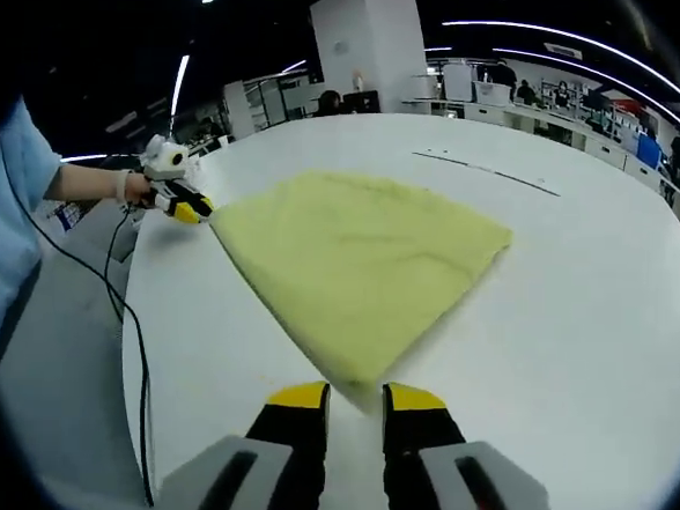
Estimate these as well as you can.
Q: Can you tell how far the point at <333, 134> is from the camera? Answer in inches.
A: Its depth is about 30.1 inches.
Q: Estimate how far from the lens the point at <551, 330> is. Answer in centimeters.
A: About 11.6 centimeters from the camera.
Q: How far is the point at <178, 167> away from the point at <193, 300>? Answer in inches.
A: Looks like 11.0 inches.
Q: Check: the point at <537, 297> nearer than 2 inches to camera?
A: no
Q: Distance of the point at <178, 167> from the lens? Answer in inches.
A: Somewhere near 13.6 inches.
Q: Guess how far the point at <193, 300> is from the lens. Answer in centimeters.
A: 21.3 centimeters, roughly.
